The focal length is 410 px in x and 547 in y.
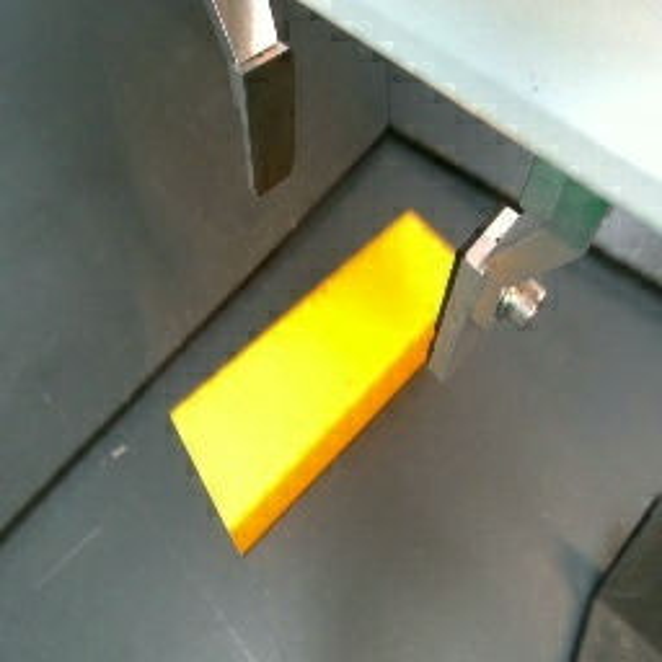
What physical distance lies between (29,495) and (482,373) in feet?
0.738

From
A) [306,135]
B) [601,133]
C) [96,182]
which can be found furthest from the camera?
[306,135]

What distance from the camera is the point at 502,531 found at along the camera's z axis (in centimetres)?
18.1

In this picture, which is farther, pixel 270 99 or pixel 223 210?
pixel 223 210

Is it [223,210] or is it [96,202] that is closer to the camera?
[96,202]

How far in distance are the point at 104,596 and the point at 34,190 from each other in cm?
13.8

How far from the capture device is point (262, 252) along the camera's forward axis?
245 millimetres

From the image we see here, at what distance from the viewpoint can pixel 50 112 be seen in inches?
7.20

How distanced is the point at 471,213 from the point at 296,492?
0.607 feet

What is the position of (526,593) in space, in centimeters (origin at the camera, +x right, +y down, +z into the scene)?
(8.6, 8.2, 16.9)

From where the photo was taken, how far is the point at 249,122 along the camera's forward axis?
0.150 meters

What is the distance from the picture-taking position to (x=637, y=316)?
0.233m

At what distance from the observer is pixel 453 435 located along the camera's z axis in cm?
20.2

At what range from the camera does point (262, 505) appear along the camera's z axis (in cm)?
16.2

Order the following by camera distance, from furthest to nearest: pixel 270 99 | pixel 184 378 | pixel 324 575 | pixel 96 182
pixel 184 378 > pixel 96 182 > pixel 324 575 > pixel 270 99

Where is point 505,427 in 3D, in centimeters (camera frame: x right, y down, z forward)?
(9.2, 3.6, 20.3)

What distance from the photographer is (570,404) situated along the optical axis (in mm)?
208

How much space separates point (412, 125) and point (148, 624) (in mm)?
280

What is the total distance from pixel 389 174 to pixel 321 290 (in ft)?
0.402

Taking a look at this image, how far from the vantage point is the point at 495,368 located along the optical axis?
21.9cm

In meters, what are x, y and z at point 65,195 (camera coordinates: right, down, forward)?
(-0.120, -0.049, 0.187)

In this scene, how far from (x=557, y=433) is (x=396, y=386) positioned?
0.270 feet

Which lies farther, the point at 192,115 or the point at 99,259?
the point at 192,115
